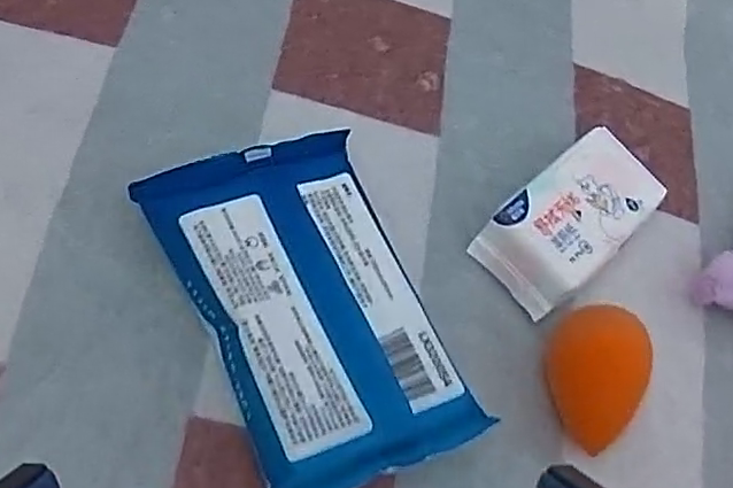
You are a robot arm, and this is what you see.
Along the image's vertical axis, the white packet @ <572, 218> is displaced from the blue packet @ <349, 389> in this direction: up.
direction to move the blue packet @ <349, 389> to reach the white packet @ <572, 218>, left or right: right
